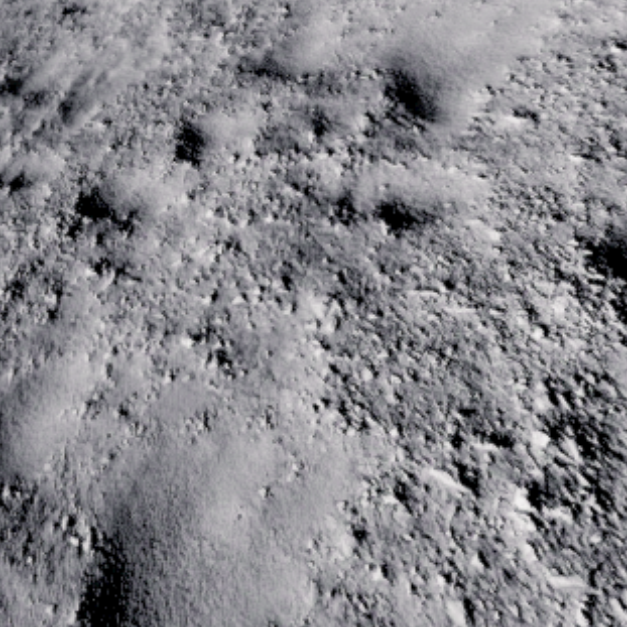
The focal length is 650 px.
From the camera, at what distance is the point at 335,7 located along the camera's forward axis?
641cm

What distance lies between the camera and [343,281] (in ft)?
13.2

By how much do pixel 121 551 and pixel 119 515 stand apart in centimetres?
20

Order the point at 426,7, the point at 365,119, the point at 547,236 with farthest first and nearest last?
1. the point at 426,7
2. the point at 365,119
3. the point at 547,236

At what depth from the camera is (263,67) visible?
20.1 ft

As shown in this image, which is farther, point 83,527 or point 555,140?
point 555,140

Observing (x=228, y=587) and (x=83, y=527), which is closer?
(x=228, y=587)

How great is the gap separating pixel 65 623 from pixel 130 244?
9.01 feet

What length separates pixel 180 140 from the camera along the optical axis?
18.8 feet

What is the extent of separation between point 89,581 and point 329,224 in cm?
258

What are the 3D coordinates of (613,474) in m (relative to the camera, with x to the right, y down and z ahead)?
(1.20, 0.64, 2.92)

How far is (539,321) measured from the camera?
11.4 ft

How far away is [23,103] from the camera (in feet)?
24.9

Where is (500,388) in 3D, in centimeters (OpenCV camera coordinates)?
(86, 34, 330)

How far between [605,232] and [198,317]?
239 centimetres

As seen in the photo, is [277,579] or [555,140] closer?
[277,579]

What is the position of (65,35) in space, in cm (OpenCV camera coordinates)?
(-367, -412, 878)

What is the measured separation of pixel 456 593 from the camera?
2787 millimetres

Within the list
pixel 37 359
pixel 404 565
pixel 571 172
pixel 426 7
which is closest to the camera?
pixel 404 565

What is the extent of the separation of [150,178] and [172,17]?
11.5ft

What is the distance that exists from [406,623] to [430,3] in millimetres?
5108

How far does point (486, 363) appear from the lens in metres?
3.40

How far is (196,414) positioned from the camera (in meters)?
3.69
